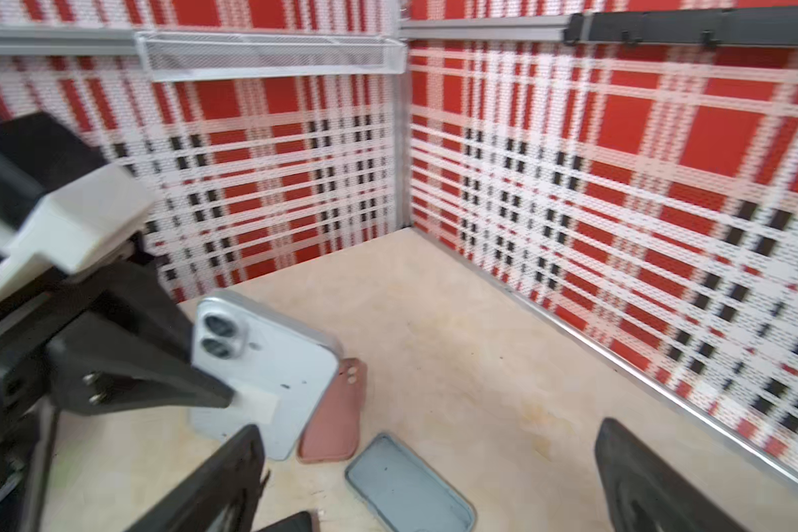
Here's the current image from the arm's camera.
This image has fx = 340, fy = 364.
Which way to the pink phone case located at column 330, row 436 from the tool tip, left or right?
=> left
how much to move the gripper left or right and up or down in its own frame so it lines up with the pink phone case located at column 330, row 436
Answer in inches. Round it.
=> left 5; down 12
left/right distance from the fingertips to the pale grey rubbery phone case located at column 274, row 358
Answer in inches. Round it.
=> left 3
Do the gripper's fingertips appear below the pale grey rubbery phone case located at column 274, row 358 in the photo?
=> yes
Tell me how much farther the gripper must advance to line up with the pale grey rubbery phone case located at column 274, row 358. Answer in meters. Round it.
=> 0.06
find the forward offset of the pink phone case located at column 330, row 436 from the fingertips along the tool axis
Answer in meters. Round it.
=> 0.24
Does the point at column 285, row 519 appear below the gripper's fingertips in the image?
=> yes
